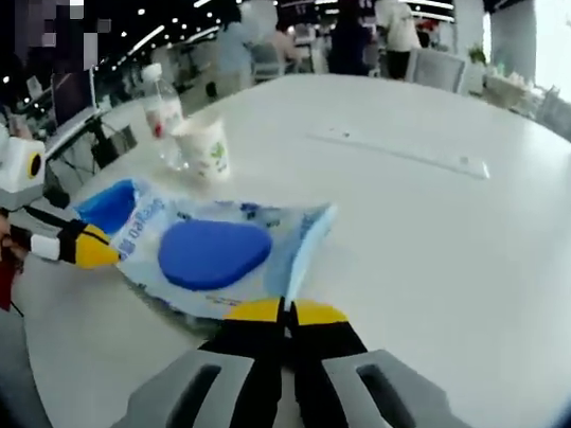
Operator: Camera distance of the spot at x=202, y=86?
Robot: about 13 feet
Operator: Camera distance of the spot at x=237, y=76?
Robot: about 8 feet
Operator: Camera distance of the spot at x=135, y=66?
Robot: about 10 feet
Operator: Camera distance of the spot at x=147, y=51?
Robot: about 10 feet
Operator: Between the spot at x=436, y=197 and the spot at x=237, y=76, how far is it?
Robot: about 10 feet
Operator: So how far is the spot at x=188, y=227 from the spot at x=202, y=86?
Robot: about 16 feet
